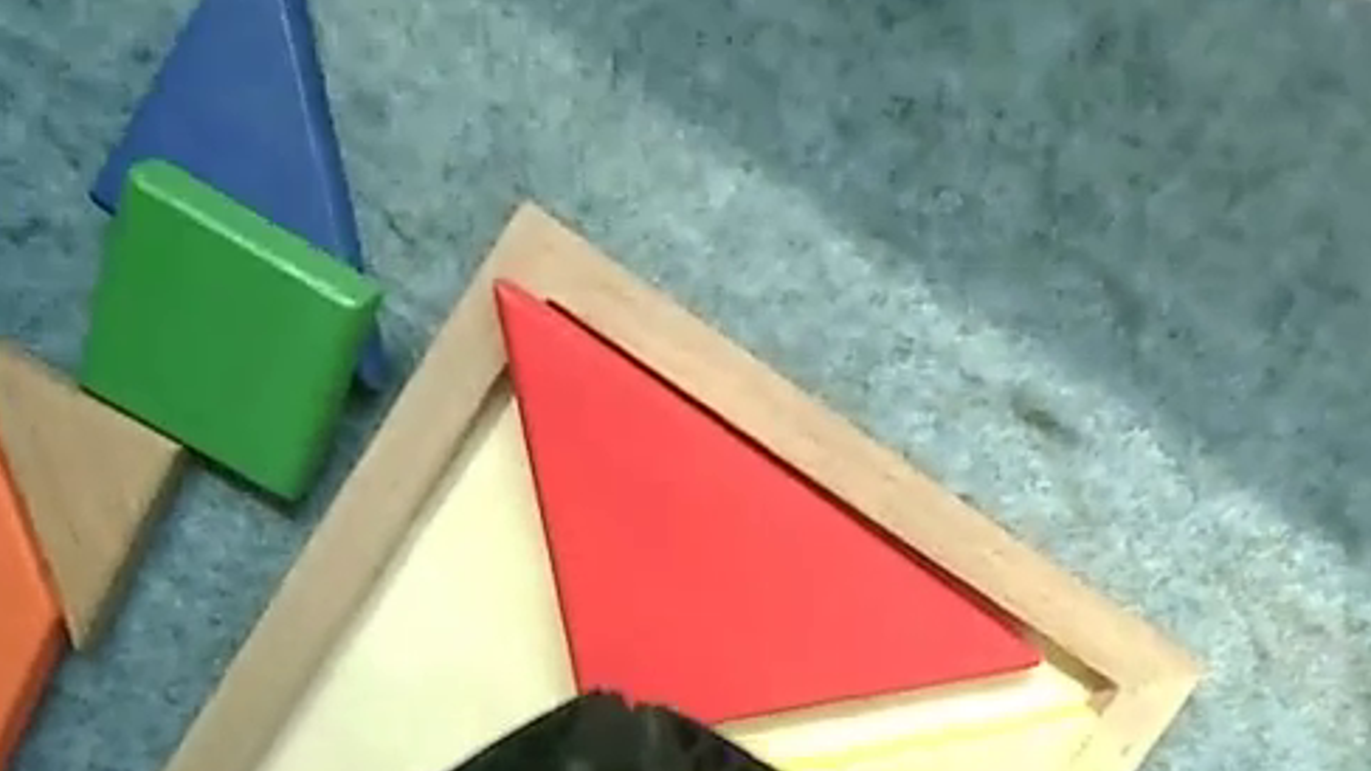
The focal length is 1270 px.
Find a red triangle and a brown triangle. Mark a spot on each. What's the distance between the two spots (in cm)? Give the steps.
Red triangle: at (722, 555), depth: about 18.4 cm
Brown triangle: at (74, 485), depth: about 18.2 cm
Gap in the image plane: about 9.3 cm
Depth gap = 18.4 - 18.2 = 0.2 cm
Distance = sqrt(gap in the image plane^2 + depth gap^2) = sqrt(9.3^2 + 0.2^2) = 9.3 cm
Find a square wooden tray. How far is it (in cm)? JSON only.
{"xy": [336, 572], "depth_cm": 18.5}
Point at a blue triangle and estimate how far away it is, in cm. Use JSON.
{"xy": [243, 77], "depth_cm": 17.5}
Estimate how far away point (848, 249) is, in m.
0.188
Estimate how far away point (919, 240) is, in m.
0.188
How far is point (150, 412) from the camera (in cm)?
18.0
